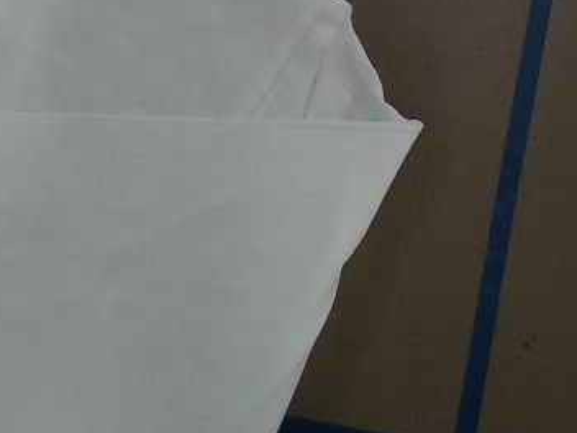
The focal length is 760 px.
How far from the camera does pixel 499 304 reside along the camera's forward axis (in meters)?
0.35

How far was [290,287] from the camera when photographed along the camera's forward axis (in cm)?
34.3

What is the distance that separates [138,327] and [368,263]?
4.28 inches

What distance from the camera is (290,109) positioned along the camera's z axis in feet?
1.17

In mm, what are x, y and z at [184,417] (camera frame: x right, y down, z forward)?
(-46, 88, 342)

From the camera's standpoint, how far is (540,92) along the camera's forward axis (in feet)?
1.18

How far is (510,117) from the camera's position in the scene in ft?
1.17

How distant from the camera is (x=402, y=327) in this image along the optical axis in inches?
13.92

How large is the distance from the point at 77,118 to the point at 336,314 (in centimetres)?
15.2

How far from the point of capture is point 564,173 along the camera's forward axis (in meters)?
0.36

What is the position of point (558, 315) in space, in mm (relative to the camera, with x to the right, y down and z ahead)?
(126, 46, 353)

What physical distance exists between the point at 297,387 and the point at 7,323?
0.14 m

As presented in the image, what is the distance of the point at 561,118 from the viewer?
35.7 cm

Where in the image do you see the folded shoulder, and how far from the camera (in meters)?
(349, 95), 0.351 meters

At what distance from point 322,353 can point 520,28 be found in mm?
182
